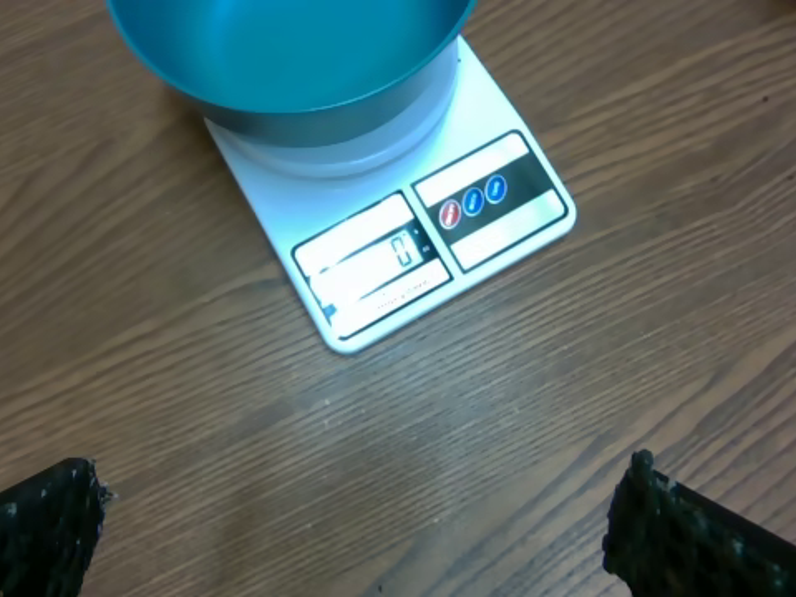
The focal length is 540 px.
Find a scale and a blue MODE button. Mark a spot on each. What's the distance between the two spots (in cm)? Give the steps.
Scale: pixel (400, 213), depth: about 28.3 cm
Blue MODE button: pixel (496, 184), depth: about 28.7 cm
Gap across the image: about 5.4 cm
Depth gap = 28.7 - 28.3 = 0.4 cm
Distance = sqrt(gap across the image^2 + depth gap^2) = sqrt(5.4^2 + 0.4^2) = 5.4 cm
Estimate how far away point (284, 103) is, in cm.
28.3
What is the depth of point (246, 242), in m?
0.30
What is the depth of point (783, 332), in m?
0.28
